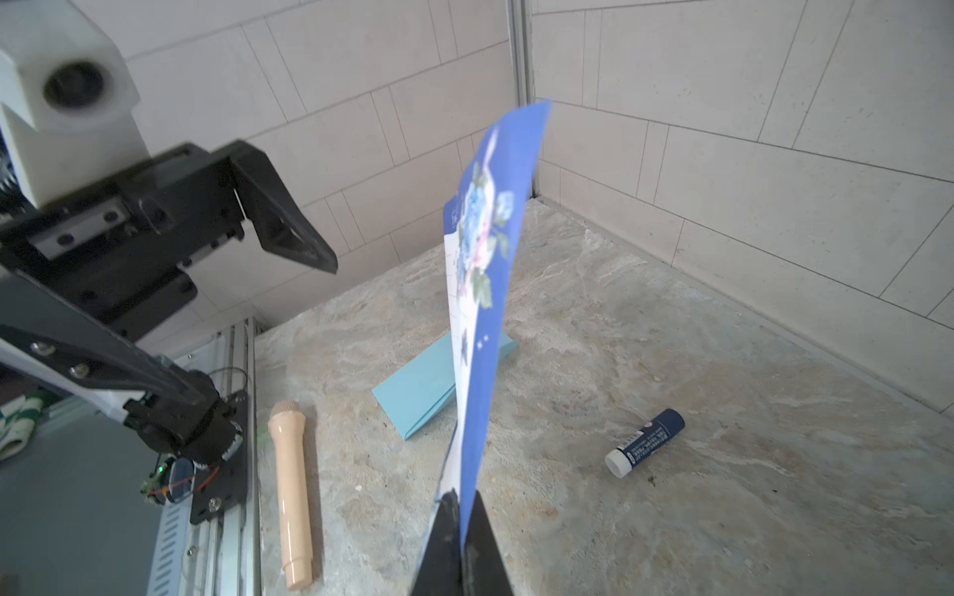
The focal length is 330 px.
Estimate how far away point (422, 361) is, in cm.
55.4
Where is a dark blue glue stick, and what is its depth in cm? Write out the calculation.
Pixel: (664, 427)
Endpoints: (610, 469), (679, 414)
Size in pixels = sqrt((679 - 610)^2 + (469 - 414)^2) = 88 px
True size ≈ 10.2 cm
Depth = focal length * true size / size in pixels = 330 * 10.2 / 88 = 38.2 cm
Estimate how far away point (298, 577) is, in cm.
36.1
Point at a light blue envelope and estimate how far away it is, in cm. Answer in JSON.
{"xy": [415, 392], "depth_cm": 51.6}
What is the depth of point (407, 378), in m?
0.537
